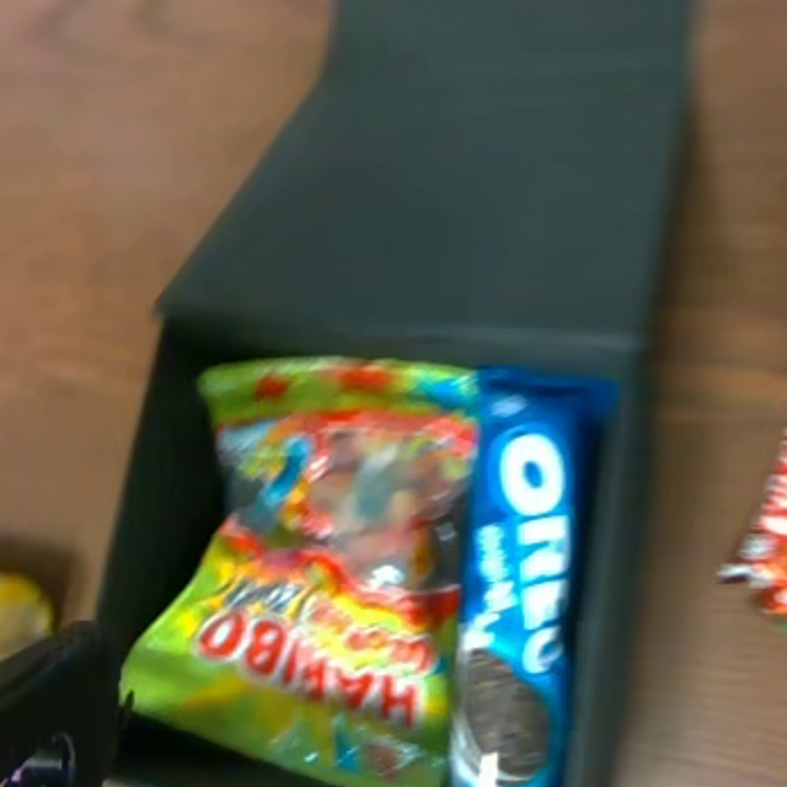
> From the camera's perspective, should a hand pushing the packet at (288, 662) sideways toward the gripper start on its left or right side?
left
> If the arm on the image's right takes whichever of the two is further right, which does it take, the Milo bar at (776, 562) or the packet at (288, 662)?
the Milo bar
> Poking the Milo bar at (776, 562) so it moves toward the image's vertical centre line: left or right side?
right
